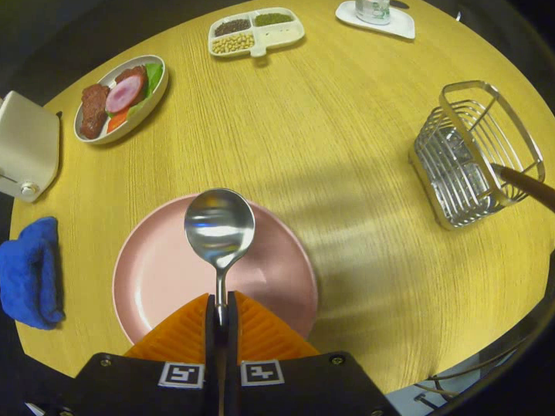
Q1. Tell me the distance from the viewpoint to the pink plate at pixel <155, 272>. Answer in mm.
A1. 218

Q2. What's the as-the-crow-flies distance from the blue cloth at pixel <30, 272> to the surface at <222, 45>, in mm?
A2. 461

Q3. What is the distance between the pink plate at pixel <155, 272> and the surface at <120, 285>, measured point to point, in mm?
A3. 40

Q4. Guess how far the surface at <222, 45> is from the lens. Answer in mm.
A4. 296

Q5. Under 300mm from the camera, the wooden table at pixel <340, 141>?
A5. yes

